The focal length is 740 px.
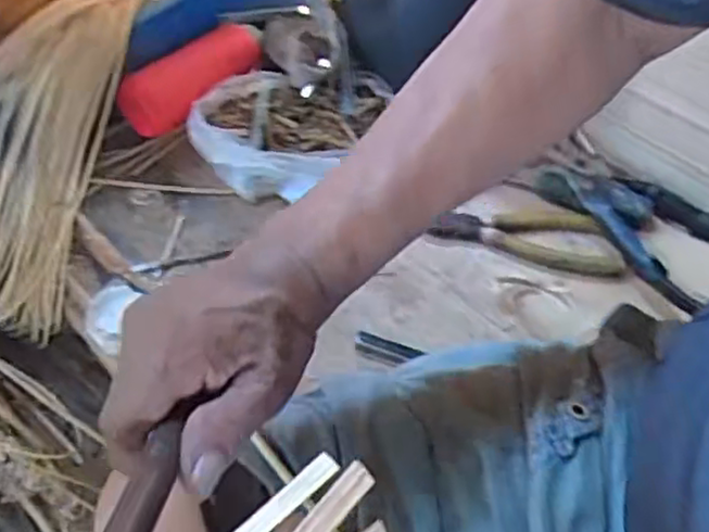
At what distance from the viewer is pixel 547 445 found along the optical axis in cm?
36.3

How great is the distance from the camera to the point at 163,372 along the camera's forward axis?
0.905 ft

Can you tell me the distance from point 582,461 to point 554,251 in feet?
0.90

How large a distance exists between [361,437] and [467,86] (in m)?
0.18

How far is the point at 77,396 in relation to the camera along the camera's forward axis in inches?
32.31

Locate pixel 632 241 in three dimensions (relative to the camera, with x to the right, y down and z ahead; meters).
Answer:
(0.215, -0.019, 0.598)

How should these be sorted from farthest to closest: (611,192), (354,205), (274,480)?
(611,192) > (274,480) > (354,205)

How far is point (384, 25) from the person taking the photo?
655 millimetres

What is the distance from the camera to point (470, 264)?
59.2 cm

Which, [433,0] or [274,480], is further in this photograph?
[433,0]

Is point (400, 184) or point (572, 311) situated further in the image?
point (572, 311)

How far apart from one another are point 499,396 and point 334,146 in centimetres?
31.8

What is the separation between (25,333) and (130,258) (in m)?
0.31

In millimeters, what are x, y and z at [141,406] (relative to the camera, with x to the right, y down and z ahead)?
(-80, 53, 271)

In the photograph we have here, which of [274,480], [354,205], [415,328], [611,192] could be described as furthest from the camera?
[611,192]

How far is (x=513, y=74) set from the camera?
34.9cm

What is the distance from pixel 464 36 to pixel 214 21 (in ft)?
1.26

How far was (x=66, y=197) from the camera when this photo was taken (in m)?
0.59

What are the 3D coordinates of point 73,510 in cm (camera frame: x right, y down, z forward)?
(-28.4, 24.8, 72.5)

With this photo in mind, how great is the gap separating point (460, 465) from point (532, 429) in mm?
39

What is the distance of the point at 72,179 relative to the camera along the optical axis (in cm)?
59.1

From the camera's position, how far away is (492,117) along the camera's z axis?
1.151 feet

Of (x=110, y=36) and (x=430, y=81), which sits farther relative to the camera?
(x=110, y=36)
